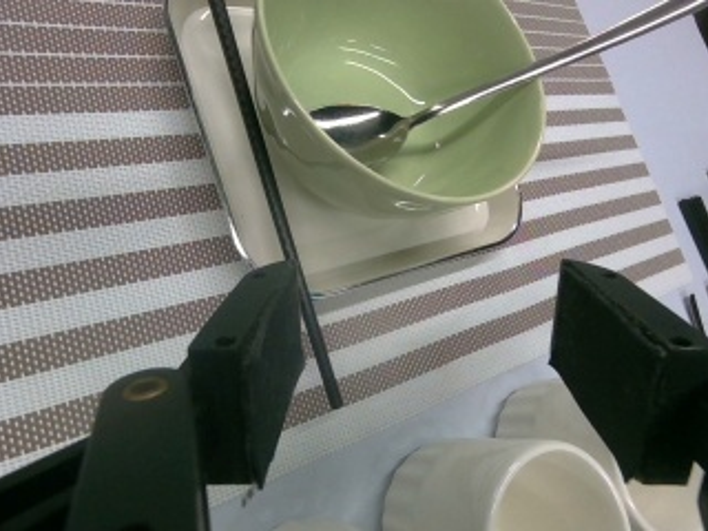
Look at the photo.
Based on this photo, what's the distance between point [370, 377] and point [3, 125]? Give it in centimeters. Estimated: 16.3 cm.
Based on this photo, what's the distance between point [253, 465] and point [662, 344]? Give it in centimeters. Estimated: 6.4 cm.
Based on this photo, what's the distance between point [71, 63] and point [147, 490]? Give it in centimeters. Estimated: 18.9 cm.
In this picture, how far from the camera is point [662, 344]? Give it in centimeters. 6.8 cm from the camera.
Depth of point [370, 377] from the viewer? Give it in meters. Estimated at 0.203 m.
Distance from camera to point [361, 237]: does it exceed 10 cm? yes
